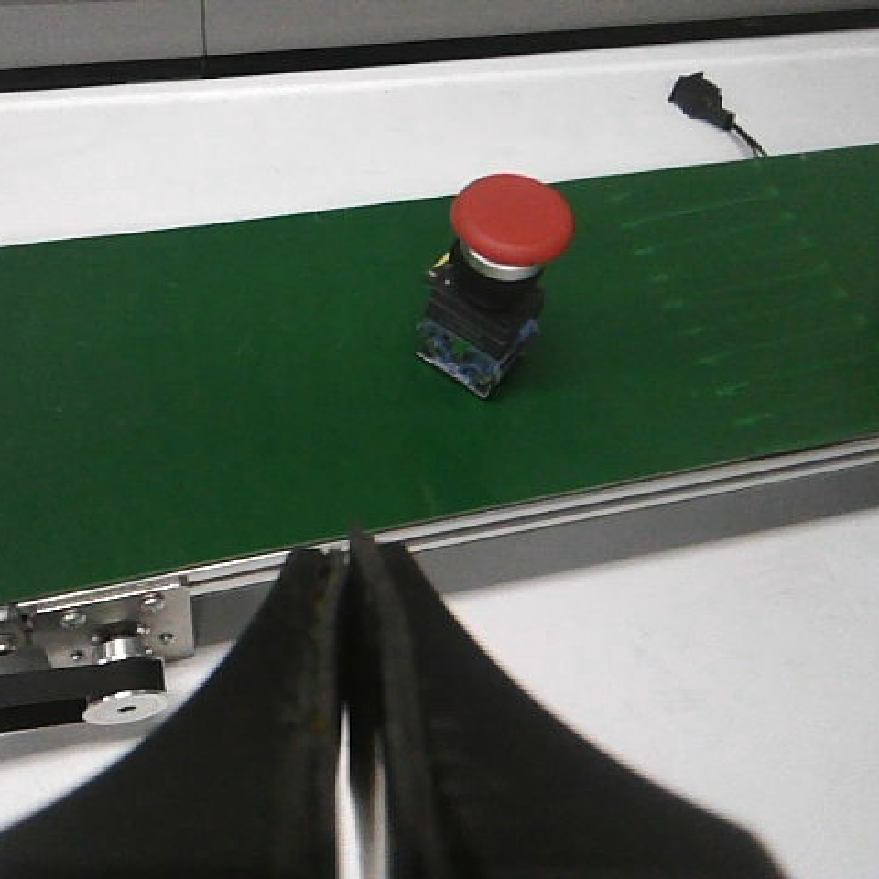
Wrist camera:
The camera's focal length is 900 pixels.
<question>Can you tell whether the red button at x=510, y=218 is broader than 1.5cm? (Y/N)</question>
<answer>Y</answer>
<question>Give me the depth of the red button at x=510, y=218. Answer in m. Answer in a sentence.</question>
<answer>The camera is separated from the red button at x=510, y=218 by 0.272m.</answer>
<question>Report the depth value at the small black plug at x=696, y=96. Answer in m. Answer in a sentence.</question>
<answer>Looking through the camera, the small black plug at x=696, y=96 is about 0.544m away.</answer>
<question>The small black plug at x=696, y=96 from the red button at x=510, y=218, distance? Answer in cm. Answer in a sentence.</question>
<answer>The Euclidean distance from the small black plug at x=696, y=96 to the red button at x=510, y=218 measures 34.2cm.</answer>
